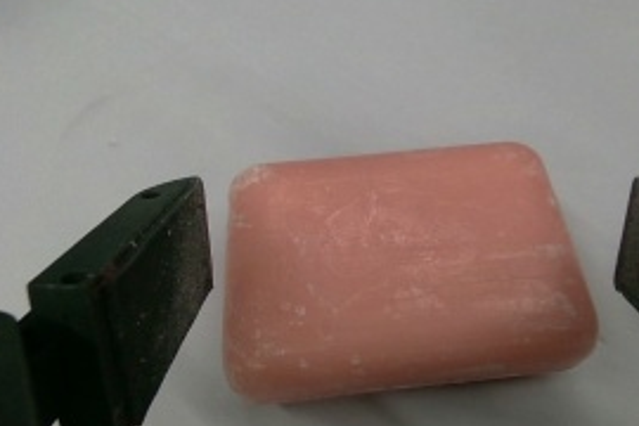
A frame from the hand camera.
(1) Give an estimate of the overall length of the pink soap bar at <403, 278>. A rough figure will do. Spell it out.
Solution: seventy-four millimetres
(2) the pink soap bar at <403, 278> how wide
A rough figure will do. Spell it out.
Solution: fifty-one millimetres
